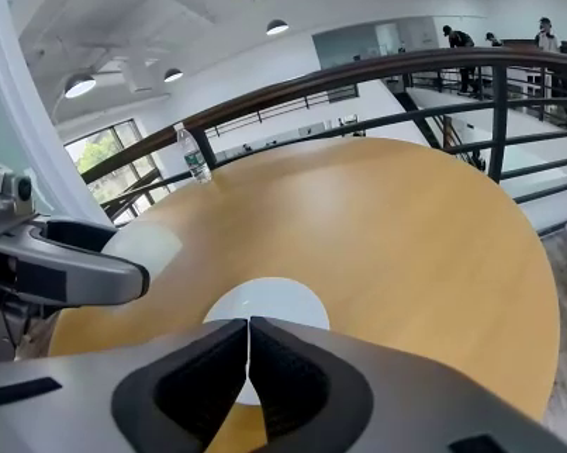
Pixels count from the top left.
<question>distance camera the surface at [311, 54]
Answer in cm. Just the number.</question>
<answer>475</answer>
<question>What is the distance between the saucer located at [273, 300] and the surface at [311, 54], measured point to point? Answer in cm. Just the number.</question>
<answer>656</answer>
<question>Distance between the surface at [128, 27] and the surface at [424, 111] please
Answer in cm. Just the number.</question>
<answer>525</answer>
